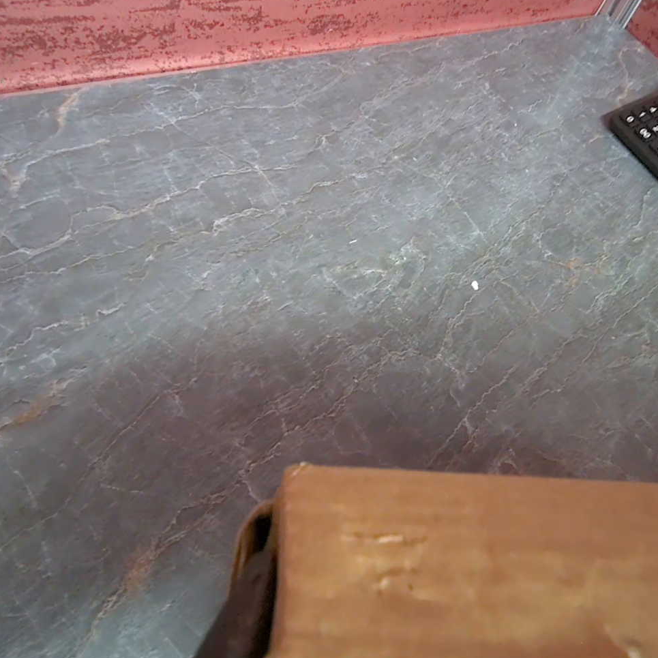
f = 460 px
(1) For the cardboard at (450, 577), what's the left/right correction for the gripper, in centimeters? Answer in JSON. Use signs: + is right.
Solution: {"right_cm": 1.9}
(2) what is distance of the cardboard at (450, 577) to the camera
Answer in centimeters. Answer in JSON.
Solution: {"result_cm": 8.7}
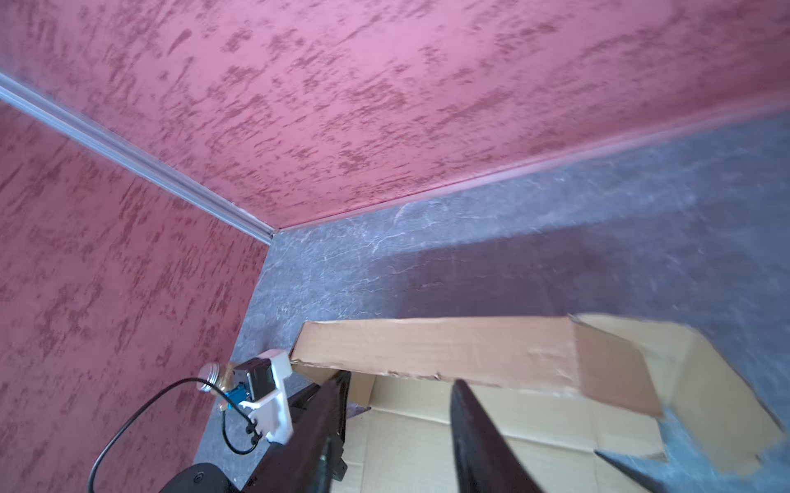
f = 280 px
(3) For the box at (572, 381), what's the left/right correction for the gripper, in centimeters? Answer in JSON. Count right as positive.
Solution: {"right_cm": 11.4}
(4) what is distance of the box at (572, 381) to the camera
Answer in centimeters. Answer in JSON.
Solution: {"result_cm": 17.1}
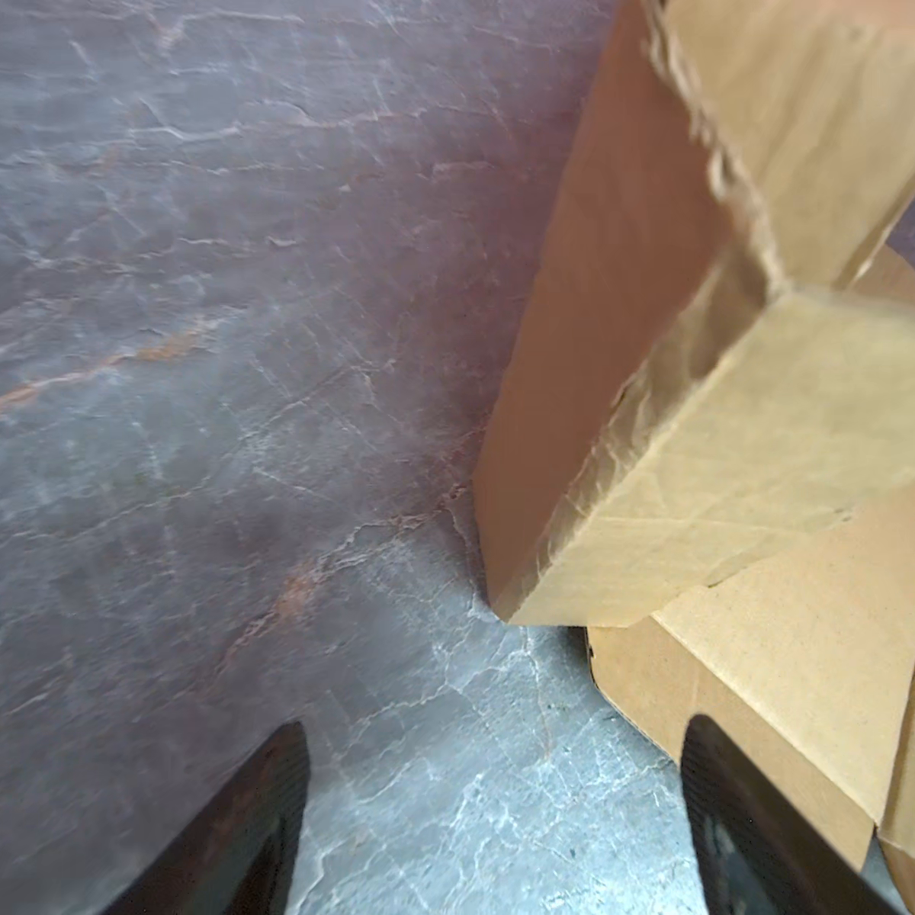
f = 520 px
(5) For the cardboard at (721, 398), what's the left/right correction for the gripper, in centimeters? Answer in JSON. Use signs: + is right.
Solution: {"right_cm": 3.1}
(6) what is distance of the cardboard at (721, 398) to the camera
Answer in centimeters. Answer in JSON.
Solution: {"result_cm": 6.8}
